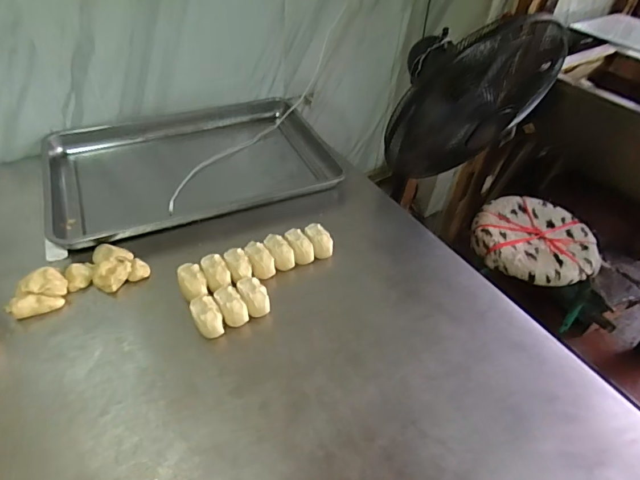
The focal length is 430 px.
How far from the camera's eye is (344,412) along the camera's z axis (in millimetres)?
609

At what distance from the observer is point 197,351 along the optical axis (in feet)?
2.248

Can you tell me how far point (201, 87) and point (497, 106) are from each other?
735 millimetres

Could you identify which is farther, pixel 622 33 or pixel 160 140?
pixel 622 33

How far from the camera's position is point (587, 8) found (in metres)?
1.675

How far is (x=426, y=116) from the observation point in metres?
0.907

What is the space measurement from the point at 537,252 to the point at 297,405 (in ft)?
2.563

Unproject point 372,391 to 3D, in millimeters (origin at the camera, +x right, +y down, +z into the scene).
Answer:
(77, 225, 633)

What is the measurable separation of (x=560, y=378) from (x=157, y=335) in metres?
0.656

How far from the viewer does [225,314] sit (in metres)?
0.689

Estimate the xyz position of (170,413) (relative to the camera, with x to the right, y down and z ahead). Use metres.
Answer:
(-0.211, 0.244, 0.602)

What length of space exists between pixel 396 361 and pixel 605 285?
1133 mm

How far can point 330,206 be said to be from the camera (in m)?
0.971

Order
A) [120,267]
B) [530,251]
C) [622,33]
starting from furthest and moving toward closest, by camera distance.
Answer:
[622,33] > [530,251] > [120,267]

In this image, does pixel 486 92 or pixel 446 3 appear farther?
pixel 446 3

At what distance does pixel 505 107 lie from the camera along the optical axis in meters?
0.875

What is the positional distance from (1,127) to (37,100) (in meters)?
0.104

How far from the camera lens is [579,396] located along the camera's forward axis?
66.9 centimetres

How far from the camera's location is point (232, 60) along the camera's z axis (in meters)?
1.127

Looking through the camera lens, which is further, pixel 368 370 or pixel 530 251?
pixel 530 251

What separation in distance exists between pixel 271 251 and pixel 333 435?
1.095 feet

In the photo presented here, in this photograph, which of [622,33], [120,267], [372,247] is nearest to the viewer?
[120,267]

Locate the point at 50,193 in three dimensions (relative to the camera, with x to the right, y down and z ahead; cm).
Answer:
(-54.8, -9.6, 87.0)
